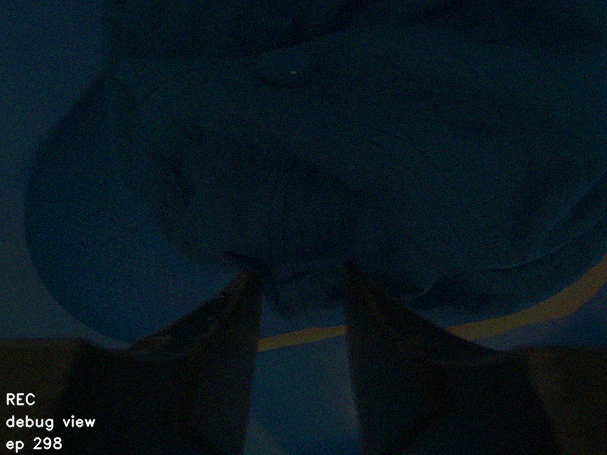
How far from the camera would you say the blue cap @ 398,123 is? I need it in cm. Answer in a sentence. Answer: The photo places the blue cap @ 398,123 at a depth of 11.8 centimetres.
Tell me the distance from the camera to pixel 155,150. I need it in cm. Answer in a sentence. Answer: Along the camera's viewing axis, pixel 155,150 is 13.7 centimetres out.
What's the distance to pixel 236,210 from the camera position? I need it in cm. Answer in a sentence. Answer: The distance from the camera to pixel 236,210 is 13.2 centimetres.
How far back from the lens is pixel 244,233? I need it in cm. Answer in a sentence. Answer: The z-distance from the camera to pixel 244,233 is 13.2 centimetres.
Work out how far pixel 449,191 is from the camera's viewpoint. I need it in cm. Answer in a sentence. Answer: From the viewpoint of this photo, pixel 449,191 is 11.5 centimetres away.
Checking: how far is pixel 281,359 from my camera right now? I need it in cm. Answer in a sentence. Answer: The camera depth at pixel 281,359 is 23.4 centimetres.
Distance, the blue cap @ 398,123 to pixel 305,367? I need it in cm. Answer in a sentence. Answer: A straight line from the blue cap @ 398,123 to pixel 305,367 would be 17.0 centimetres long.
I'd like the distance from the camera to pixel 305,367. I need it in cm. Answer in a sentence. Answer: The estimated depth of pixel 305,367 from the camera is 23.3 centimetres.
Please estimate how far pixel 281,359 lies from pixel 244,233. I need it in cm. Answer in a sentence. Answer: As the crow flies, pixel 281,359 to pixel 244,233 is 13.1 centimetres.
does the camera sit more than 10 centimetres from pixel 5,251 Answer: Yes
